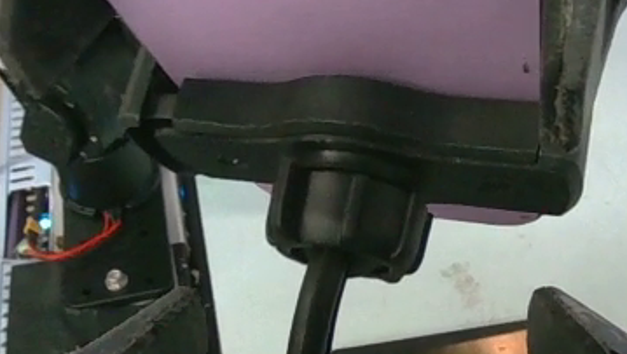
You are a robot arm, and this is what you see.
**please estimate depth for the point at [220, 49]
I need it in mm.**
About 126 mm.

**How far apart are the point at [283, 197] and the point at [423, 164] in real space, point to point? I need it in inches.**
They're about 0.9 in apart.

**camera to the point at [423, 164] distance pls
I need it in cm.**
Close to 11.7 cm.

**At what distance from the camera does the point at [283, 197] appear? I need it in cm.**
12.5 cm, roughly.

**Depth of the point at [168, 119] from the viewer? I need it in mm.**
About 136 mm.

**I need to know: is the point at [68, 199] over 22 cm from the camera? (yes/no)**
yes

